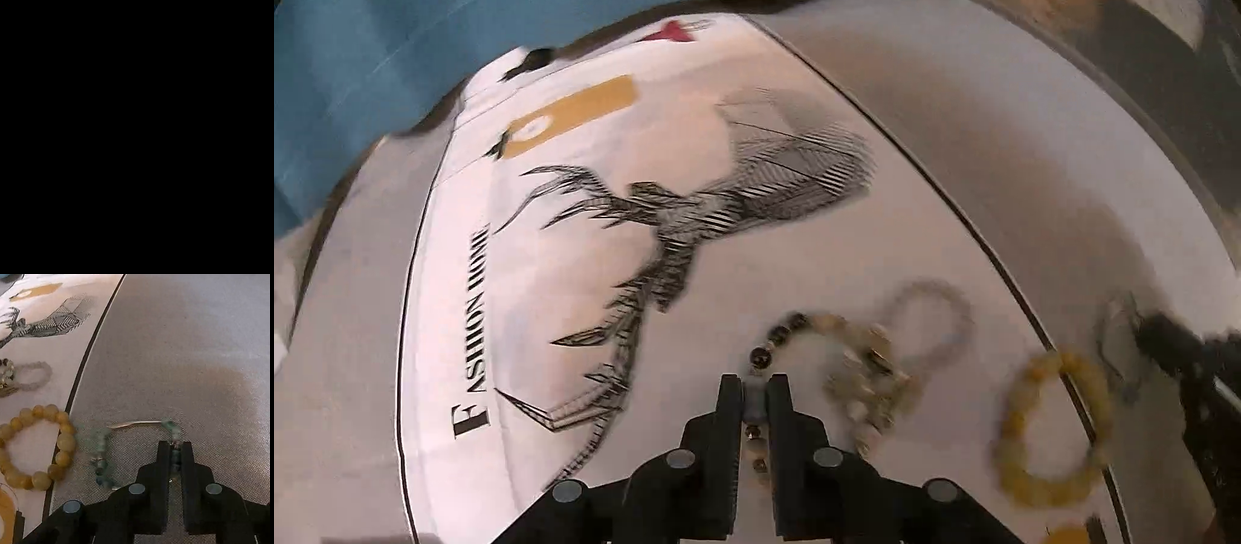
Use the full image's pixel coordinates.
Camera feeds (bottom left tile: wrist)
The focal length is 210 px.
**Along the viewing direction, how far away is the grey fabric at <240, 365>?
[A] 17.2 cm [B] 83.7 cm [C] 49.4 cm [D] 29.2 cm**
[A]

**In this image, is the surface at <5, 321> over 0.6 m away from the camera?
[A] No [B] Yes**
[A]

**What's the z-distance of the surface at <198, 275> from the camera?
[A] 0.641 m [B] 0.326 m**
[B]

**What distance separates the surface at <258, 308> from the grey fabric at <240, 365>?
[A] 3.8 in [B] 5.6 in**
[B]

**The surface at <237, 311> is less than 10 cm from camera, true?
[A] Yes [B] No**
[B]

